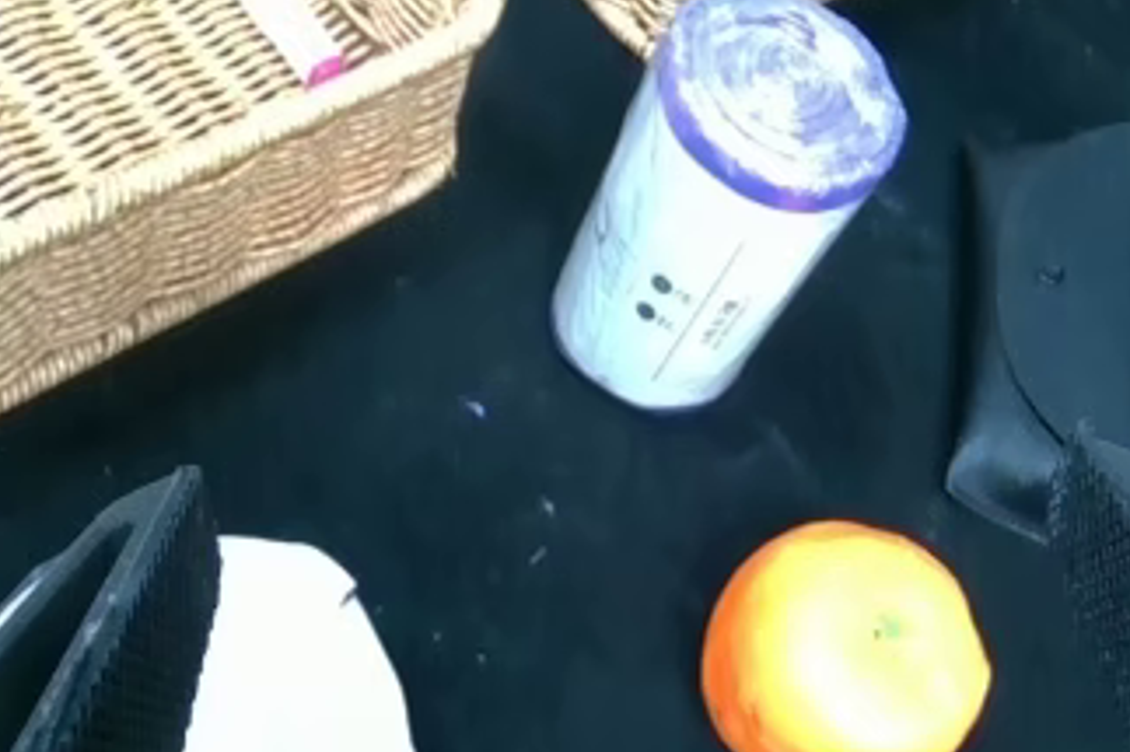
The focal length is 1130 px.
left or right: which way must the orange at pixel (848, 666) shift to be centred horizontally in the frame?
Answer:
left
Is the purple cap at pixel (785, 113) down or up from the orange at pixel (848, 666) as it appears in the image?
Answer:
up
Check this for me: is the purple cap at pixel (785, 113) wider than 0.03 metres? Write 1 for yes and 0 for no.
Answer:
1
